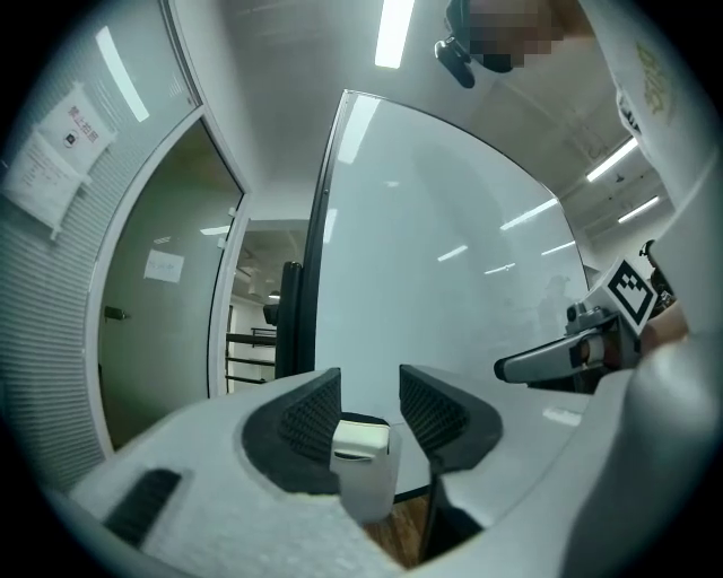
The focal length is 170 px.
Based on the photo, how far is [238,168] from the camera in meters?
1.17

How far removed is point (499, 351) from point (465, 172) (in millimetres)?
391

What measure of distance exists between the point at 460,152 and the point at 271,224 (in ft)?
6.02

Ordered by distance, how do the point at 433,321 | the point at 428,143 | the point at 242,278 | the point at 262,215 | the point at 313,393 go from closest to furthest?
the point at 313,393 → the point at 433,321 → the point at 428,143 → the point at 262,215 → the point at 242,278

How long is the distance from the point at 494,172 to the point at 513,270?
1.073 ft

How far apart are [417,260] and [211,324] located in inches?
67.25

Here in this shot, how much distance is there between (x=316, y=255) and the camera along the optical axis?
19.6 centimetres

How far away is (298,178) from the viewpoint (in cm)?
173.8

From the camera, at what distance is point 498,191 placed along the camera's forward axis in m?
0.34

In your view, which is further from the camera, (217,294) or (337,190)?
(217,294)

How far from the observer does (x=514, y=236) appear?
1.008 feet

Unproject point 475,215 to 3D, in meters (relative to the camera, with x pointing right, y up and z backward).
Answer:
(0.217, 0.142, -0.285)

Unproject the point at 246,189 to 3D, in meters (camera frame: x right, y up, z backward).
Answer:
(-1.213, 1.017, -1.414)

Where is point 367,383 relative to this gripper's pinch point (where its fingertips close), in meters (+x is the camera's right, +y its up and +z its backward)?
(-0.004, -0.055, -0.067)

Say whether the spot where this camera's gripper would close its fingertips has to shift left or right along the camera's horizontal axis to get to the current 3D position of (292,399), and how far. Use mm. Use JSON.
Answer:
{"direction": "left", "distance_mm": 41}

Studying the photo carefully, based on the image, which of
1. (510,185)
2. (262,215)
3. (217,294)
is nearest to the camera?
(510,185)

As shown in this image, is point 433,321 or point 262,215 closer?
point 433,321

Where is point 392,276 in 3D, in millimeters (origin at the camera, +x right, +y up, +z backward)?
(36, 14, -214)

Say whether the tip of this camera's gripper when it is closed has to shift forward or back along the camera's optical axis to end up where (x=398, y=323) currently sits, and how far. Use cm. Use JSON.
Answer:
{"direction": "forward", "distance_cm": 9.2}

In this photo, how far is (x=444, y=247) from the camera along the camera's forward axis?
245mm

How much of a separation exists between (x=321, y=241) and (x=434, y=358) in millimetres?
207

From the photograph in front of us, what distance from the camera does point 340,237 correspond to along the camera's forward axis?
211 millimetres

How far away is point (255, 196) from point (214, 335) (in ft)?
4.86

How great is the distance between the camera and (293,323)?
0.548 ft

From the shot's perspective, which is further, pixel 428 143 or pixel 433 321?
pixel 428 143

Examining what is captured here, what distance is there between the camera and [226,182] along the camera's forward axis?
117.1 cm

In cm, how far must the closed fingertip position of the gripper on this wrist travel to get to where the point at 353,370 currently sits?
8.1
